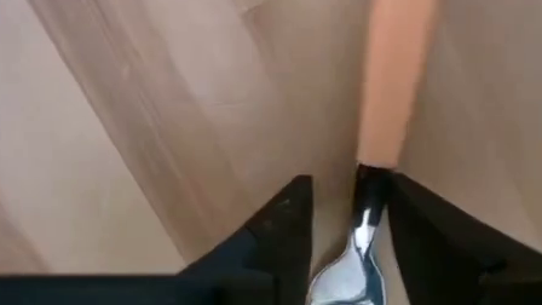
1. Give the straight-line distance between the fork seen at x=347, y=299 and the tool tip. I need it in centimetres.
3.0
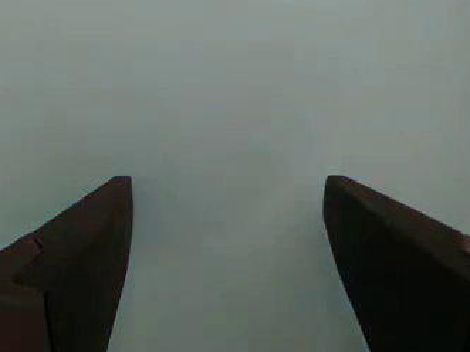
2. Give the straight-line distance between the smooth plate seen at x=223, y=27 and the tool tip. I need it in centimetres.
4.3
